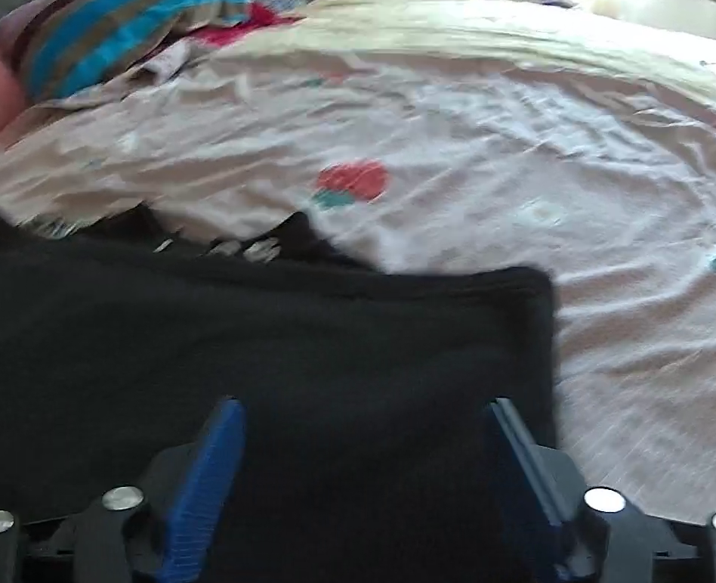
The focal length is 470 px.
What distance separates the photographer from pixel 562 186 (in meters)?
0.328

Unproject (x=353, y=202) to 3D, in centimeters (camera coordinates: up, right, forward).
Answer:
(6.4, -0.4, 32.9)

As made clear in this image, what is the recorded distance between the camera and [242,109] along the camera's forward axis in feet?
1.602

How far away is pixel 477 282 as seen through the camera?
0.219 metres

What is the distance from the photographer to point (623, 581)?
0.165ft

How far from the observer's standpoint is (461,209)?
0.312 metres

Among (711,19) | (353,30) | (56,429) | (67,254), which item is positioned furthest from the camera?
(711,19)

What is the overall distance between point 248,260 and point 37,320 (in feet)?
0.441

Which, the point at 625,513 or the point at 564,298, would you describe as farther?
the point at 564,298

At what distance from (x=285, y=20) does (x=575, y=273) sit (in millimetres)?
1066

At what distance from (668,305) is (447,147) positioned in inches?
9.12

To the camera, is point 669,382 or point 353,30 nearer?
point 669,382

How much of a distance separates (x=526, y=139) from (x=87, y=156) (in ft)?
1.498

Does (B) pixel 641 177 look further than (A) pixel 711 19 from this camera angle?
No

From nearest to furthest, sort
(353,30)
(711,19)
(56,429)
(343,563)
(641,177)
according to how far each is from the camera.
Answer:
(343,563), (56,429), (641,177), (353,30), (711,19)

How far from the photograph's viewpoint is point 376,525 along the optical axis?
14.5 centimetres

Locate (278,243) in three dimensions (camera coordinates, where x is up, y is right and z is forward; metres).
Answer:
(0.028, -0.048, 0.274)

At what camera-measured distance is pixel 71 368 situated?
0.201 meters

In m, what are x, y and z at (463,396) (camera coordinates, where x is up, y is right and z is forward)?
(-0.042, 0.043, 0.181)

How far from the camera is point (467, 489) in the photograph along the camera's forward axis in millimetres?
150

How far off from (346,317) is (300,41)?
2.549 feet

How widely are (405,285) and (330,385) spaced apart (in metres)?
0.066

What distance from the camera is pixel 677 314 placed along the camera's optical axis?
218 mm
